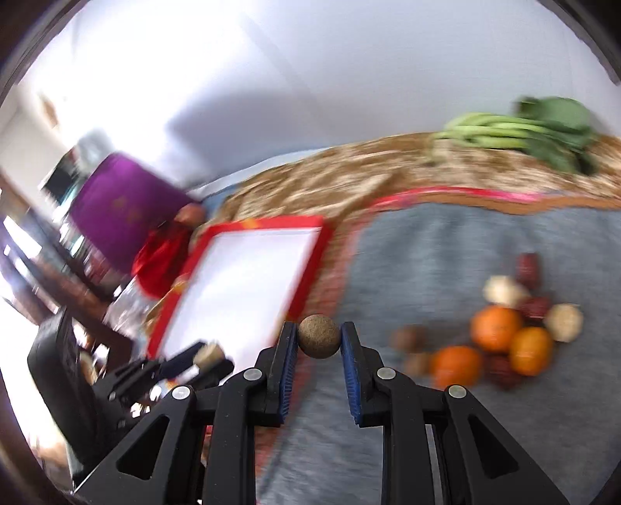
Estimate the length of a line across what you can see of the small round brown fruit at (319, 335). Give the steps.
Real span ≈ 2.2 cm
Opposite edges: (319, 314), (319, 359)
Span in pixels = 359 - 314 = 45 px
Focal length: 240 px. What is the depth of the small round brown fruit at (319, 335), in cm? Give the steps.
Depth = focal length * real span / span in pixels = 240 * 2.2 / 45 = 11.7 cm
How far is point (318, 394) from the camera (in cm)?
18.5
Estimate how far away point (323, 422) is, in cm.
17.0
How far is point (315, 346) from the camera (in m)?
0.11
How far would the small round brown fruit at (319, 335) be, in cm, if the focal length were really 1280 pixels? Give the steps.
Depth = focal length * real span / span in pixels = 1280 * 2.2 / 45 = 62.6 cm
